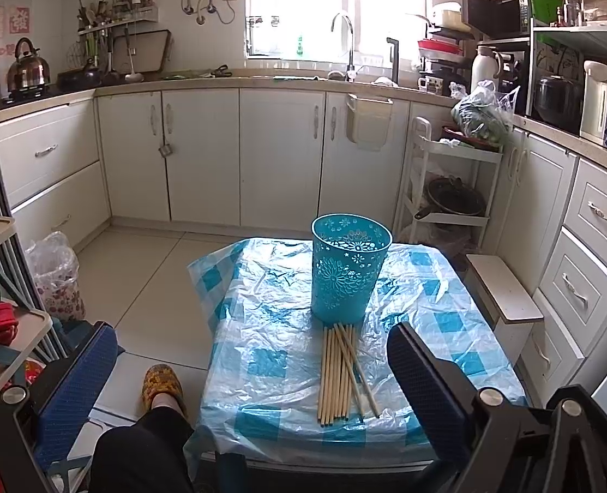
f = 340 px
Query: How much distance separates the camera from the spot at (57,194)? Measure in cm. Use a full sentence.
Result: The distance from the camera to the spot at (57,194) is 115.6 cm.
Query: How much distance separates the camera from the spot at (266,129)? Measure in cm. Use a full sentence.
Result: The distance from the camera to the spot at (266,129) is 139.5 cm.
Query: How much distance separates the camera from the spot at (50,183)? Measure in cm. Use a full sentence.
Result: The distance from the camera to the spot at (50,183) is 109.9 cm.
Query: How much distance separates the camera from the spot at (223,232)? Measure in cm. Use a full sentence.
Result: The distance from the camera to the spot at (223,232) is 166.4 cm.
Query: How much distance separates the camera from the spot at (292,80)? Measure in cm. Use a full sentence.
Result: The distance from the camera to the spot at (292,80) is 128.7 cm.
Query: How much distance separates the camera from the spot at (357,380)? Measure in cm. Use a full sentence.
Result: The distance from the camera to the spot at (357,380) is 46.8 cm.
